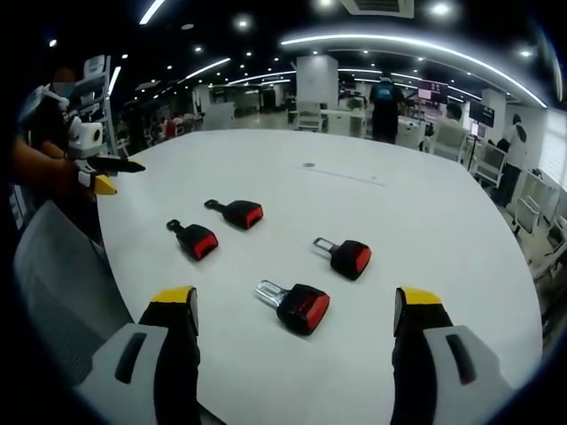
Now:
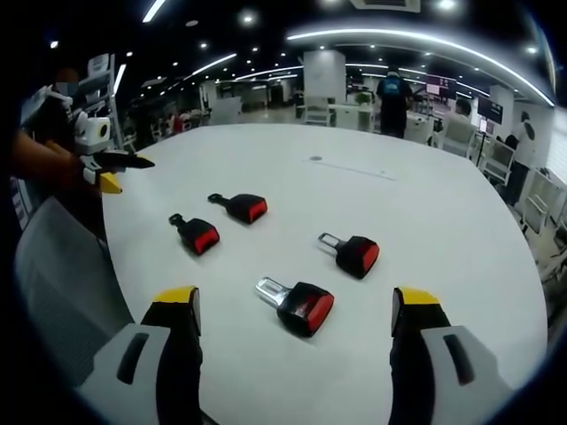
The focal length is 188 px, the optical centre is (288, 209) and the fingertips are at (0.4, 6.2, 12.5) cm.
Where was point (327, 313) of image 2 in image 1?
[323, 313]
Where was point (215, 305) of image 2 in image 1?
[214, 308]
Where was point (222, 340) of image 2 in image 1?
[221, 342]
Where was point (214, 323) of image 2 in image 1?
[213, 325]
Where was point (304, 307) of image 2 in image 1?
[302, 307]
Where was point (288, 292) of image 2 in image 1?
[286, 294]
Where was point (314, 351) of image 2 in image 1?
[311, 349]
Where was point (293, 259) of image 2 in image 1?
[289, 263]
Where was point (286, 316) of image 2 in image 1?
[286, 316]
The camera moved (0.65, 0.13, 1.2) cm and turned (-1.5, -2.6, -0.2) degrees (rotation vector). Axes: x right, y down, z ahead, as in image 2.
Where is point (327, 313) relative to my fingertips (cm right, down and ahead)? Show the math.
Match in image 1: (323, 313)
Lens distortion: too large to triangulate
Depth ≈ 18.0 cm
Right of the camera ≈ 4.3 cm
Down from the camera ≈ 11.6 cm
Offset = (right, down, depth) − fingertips = (4.3, 11.6, 18.0) − (0.4, 6.2, 12.5) = (3.9, 5.4, 5.5) cm
If I closed now, would that point be between the fingertips? no
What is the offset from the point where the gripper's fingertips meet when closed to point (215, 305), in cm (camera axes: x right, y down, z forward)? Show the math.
Match in image 1: (214, 308)
Lens distortion: too large to triangulate
Depth ≈ 19.8 cm
Right of the camera ≈ -9.0 cm
Down from the camera ≈ 12.1 cm
Offset = (right, down, depth) − fingertips = (-9.0, 12.1, 19.8) − (0.4, 6.2, 12.5) = (-9.4, 5.9, 7.3) cm
If I closed now, would that point be between the fingertips? no
